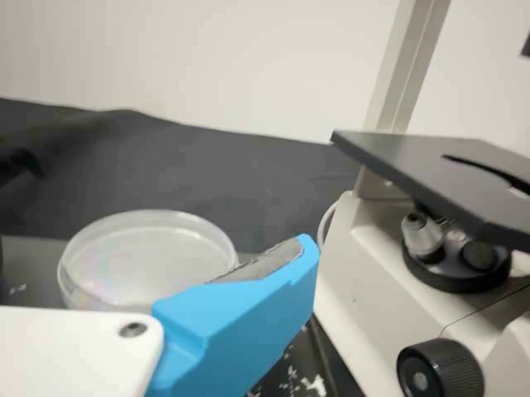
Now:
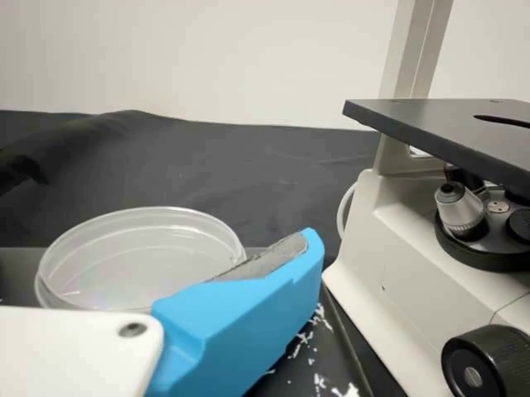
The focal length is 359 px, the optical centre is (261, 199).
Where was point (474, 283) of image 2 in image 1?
[430, 301]
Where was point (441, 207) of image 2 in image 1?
[407, 233]
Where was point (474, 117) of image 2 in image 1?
[442, 156]
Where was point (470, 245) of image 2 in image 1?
[429, 267]
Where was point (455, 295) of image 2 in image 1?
[413, 310]
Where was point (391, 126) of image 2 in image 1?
[370, 160]
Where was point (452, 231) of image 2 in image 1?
[414, 255]
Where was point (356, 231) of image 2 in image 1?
[334, 247]
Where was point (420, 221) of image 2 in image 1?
[389, 242]
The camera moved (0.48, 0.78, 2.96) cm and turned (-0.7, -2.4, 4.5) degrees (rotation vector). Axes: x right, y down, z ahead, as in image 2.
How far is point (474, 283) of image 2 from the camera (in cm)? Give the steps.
Match in image 1: (430, 301)
Lens distortion: small
With the camera's turn undone = (430, 301) rotated by (0.7, 2.4, -4.5) degrees = (456, 284)
Parallax in x = 456 - 474 = -18 px
Pixels from centre = 456 - 261 = 195 px
Depth = (focal length * move right - pixels from centre * move ahead) / parallax = (359 * 0.48 - 195 * 2.96) / (-18) = (172.32 - 577.2) / (-18) = -404.88 / (-18) = 22.5 cm
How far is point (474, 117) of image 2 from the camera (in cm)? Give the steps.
Match in image 1: (442, 156)
Lens distortion: small
With the camera's turn undone = (442, 156) rotated by (0.7, 2.4, -4.5) degrees = (457, 136)
Parallax in y = 136 - 117 = 19 px
Pixels from centre = 136 - 199 = -63 px
Depth = (focal length * move down - pixels from centre * move ahead) / parallax = (359 * 0.78 - (-63) * 2.96) / 19 = (280.02 - (-186.48)) / 19 = 466.5 / 19 = 24.6 cm
